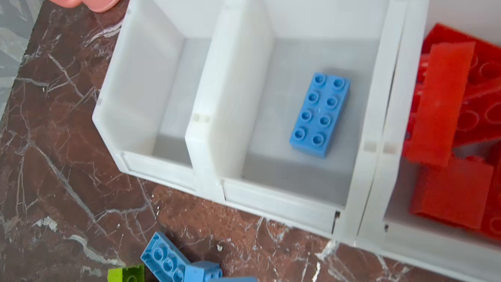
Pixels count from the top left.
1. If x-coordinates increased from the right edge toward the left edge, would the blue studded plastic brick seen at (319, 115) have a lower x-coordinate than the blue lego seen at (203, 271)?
Yes
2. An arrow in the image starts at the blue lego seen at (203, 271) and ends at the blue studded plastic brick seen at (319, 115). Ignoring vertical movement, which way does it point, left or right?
Right
